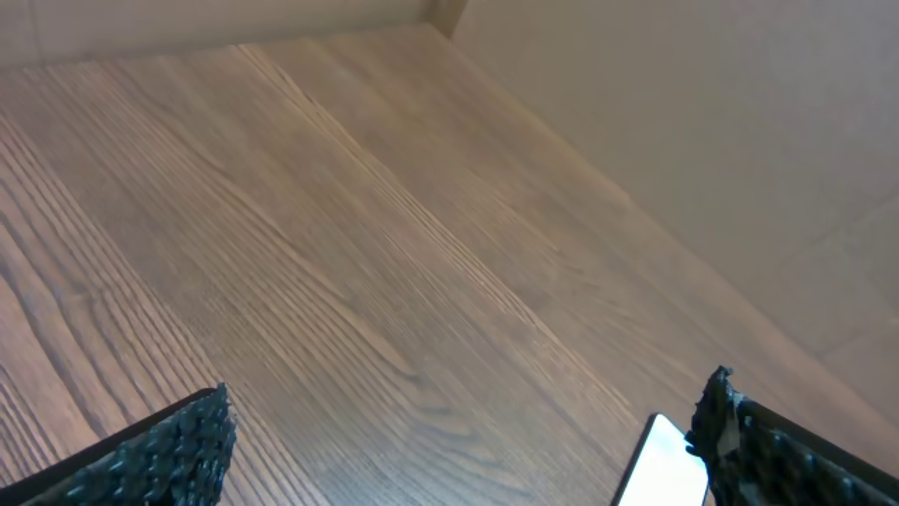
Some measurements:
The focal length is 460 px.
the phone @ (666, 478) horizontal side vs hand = right
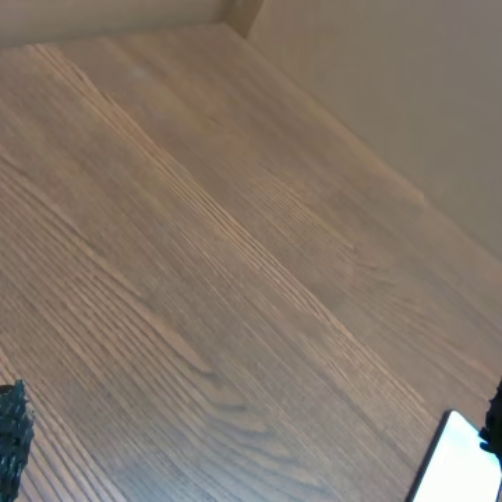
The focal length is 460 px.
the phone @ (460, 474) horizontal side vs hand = right
